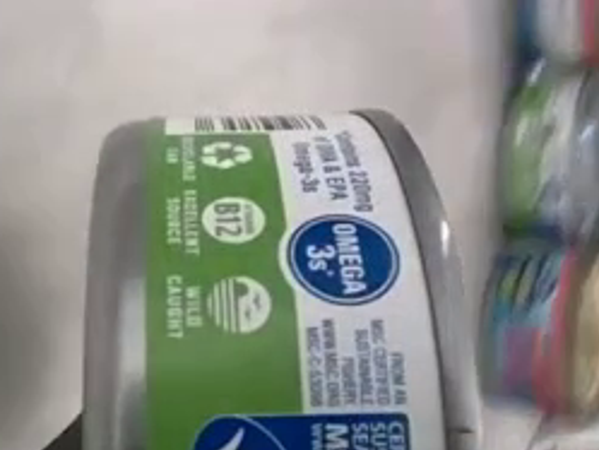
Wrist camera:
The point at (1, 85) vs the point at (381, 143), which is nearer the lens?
The point at (381, 143).
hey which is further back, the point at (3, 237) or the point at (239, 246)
The point at (3, 237).
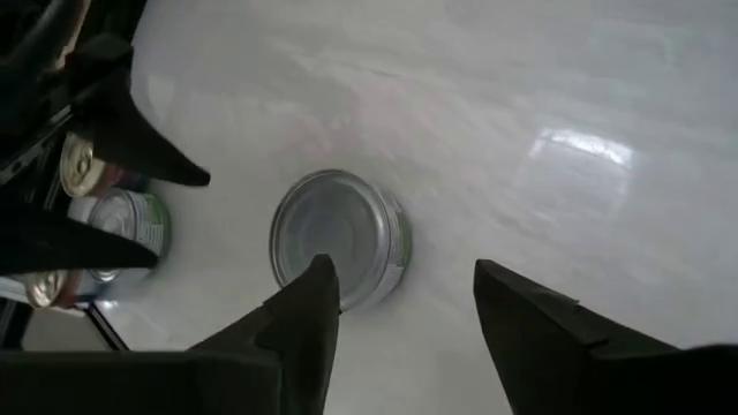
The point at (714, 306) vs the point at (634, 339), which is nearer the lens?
The point at (634, 339).
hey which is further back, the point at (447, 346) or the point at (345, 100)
The point at (345, 100).
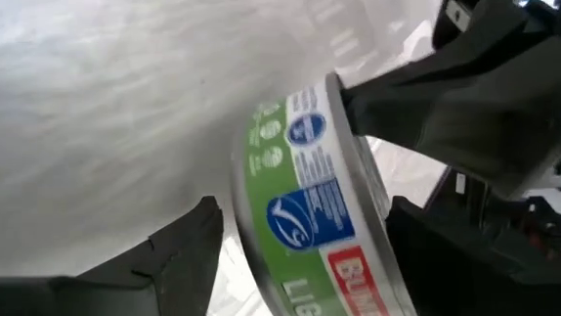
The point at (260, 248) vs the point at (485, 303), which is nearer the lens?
The point at (485, 303).
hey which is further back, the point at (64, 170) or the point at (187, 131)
The point at (187, 131).
